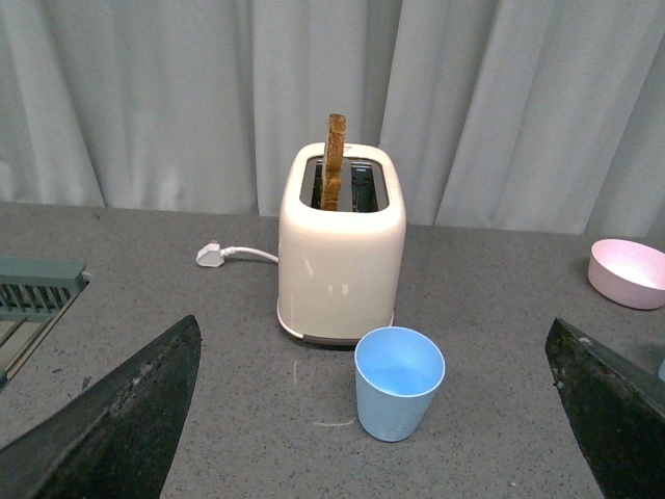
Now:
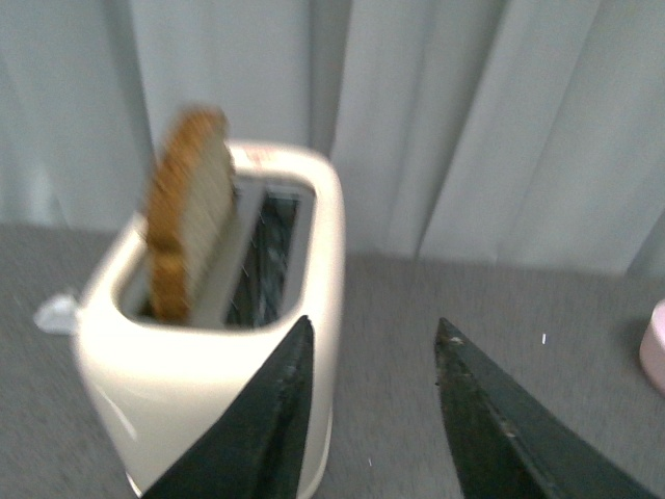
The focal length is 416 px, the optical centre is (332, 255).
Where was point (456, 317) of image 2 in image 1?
[464, 258]
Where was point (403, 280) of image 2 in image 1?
[426, 238]
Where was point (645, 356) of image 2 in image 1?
[590, 272]
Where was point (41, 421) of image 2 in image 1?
[216, 308]
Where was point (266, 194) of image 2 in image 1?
[351, 167]
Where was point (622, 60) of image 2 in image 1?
[558, 85]
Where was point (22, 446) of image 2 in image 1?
[211, 319]
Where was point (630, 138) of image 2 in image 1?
[570, 133]
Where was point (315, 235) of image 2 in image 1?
[387, 181]
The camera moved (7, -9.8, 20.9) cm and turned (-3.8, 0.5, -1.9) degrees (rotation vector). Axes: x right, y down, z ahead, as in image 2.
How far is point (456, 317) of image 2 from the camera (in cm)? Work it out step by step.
In image 1: (464, 258)
Lens distortion: small
Without the rotation = (464, 258) rotated by (3.8, -0.5, 1.9) degrees = (460, 235)
Shift in y = 235 - 317 = -82 px
Pixels from centre = 235 - 255 = -20 px
Depth = (focal length × move down - pixels from centre × move ahead) / shift = (416 × (-9.8) - (-20) × 20.9) / (-82) = (-4076.8 - (-418)) / (-82) = -3658.8 / (-82) = 44.6 cm
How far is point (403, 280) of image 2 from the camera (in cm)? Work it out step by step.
In image 1: (426, 238)
Lens distortion: small
Without the rotation = (426, 238) rotated by (3.8, -0.5, 1.9) degrees = (424, 213)
Shift in y = 213 - 280 = -67 px
Pixels from centre = 213 - 255 = -42 px
Depth = (focal length × move down - pixels from centre × move ahead) / shift = (416 × (-9.8) - (-42) × 20.9) / (-67) = (-4076.8 - (-877.8)) / (-67) = -3199 / (-67) = 47.7 cm
